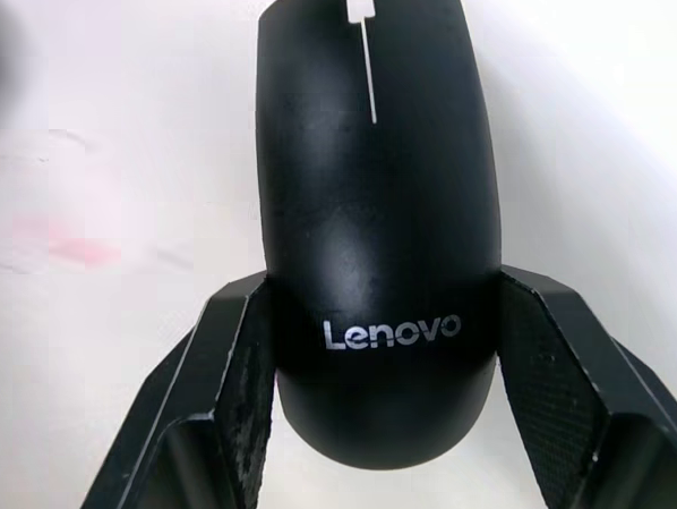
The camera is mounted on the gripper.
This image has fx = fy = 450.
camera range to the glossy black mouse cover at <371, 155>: 8.5cm
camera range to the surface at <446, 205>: 8.5cm
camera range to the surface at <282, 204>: 9.0cm
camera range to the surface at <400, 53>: 8.7cm
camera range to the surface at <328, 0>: 8.8cm
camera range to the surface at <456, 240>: 8.5cm
